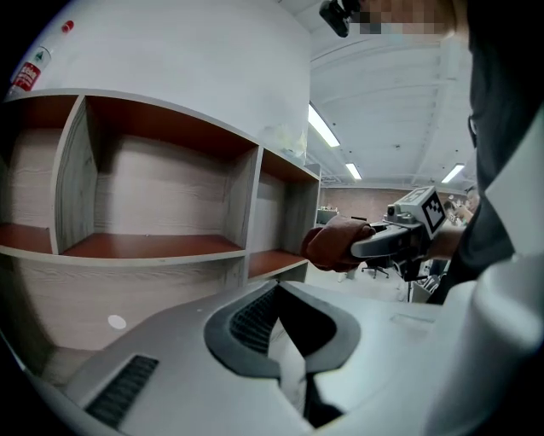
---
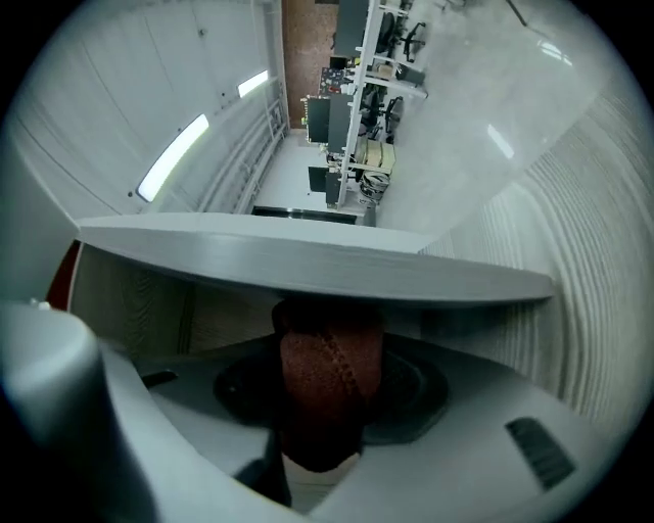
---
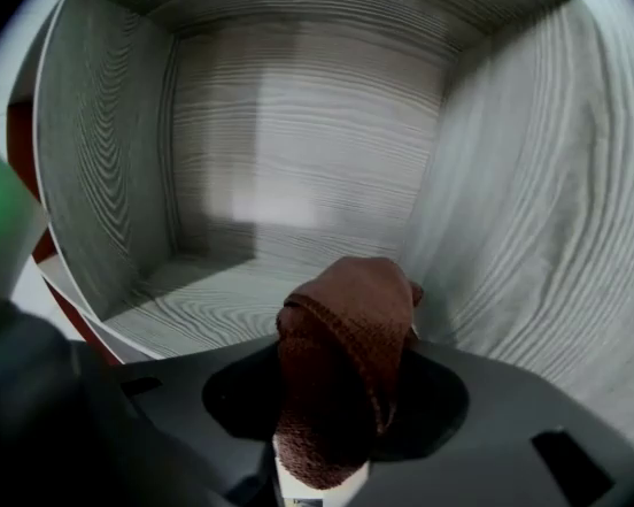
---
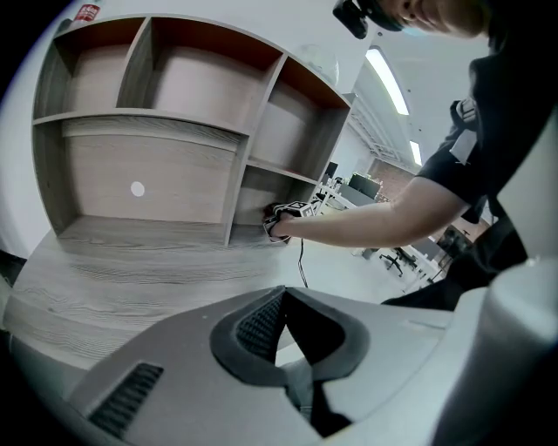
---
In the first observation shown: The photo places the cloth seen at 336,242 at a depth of 18.3 centimeters.
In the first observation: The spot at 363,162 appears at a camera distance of 304.6 centimeters.
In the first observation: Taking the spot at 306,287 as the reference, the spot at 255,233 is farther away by 33.0 centimeters.
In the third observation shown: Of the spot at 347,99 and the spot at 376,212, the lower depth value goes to the spot at 347,99.
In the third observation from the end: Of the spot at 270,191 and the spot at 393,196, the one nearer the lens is the spot at 393,196.
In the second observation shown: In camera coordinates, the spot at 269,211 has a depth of 313.5 centimeters.
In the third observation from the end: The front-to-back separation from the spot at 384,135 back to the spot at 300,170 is 117.2 centimeters.
